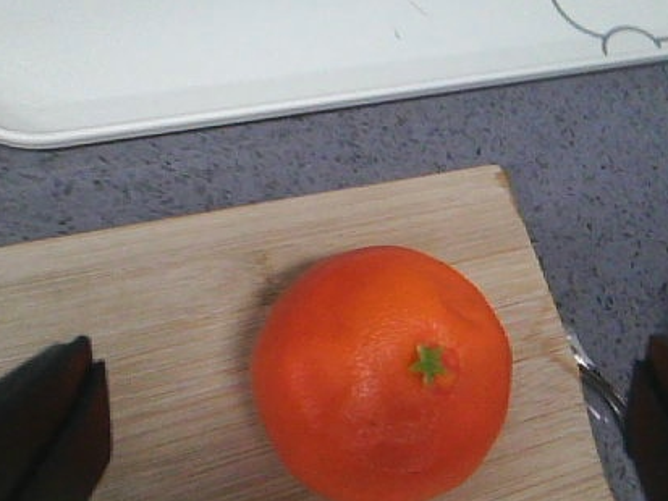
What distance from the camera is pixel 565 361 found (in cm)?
26.8

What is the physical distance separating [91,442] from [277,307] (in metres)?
0.112

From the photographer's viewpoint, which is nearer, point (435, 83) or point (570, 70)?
point (435, 83)

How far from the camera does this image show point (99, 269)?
0.790 ft

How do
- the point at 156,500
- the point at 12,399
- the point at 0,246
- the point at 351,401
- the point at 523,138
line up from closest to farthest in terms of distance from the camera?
the point at 12,399, the point at 351,401, the point at 156,500, the point at 0,246, the point at 523,138

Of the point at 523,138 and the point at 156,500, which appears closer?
the point at 156,500

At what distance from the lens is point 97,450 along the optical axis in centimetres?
10.9

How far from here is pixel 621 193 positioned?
31.9 cm

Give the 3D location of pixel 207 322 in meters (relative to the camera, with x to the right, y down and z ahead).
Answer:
(-0.038, 0.022, 0.244)

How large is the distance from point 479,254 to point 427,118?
0.213 ft

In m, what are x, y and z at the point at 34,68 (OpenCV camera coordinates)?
(-0.101, -0.062, 0.272)

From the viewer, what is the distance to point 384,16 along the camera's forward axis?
0.316m

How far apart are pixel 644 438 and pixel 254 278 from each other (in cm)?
16.3

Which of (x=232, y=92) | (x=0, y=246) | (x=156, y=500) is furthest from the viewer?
(x=232, y=92)

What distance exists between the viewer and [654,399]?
0.324 feet

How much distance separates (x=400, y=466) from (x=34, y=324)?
112mm

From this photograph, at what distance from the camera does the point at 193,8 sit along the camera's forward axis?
296 millimetres

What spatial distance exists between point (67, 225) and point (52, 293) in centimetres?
3.1

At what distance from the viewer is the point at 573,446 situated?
259 millimetres

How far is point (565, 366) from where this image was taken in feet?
0.878

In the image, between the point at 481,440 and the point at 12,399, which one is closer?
the point at 12,399

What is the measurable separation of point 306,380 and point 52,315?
0.276 feet

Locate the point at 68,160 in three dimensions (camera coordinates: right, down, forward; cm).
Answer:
(-8.7, -3.0, 26.5)
